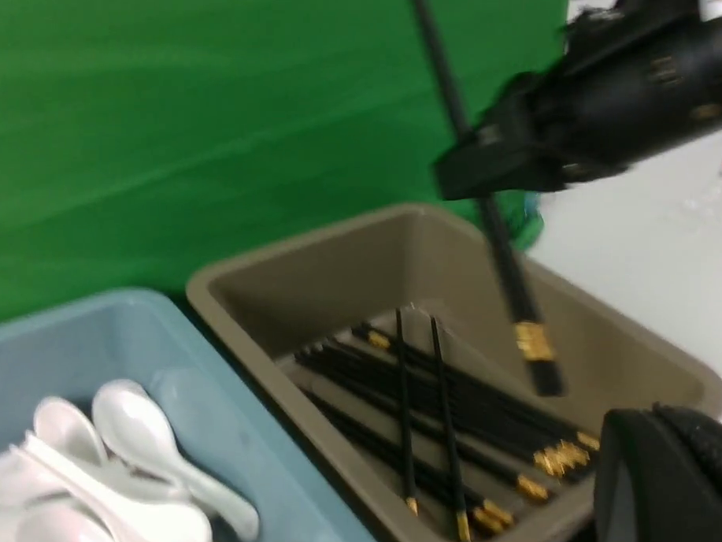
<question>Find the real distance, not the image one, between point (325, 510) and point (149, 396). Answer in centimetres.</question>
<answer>17.0 centimetres</answer>
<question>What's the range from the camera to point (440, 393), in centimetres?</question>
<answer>It's roughly 51.5 centimetres from the lens.</answer>
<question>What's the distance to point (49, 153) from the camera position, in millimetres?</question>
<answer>401 millimetres.</answer>
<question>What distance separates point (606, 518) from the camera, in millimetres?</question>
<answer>It's 109 millimetres away.</answer>
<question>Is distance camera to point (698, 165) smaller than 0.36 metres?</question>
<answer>Nope</answer>
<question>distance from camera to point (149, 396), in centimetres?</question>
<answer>Point (149, 396) sits about 45.5 centimetres away.</answer>
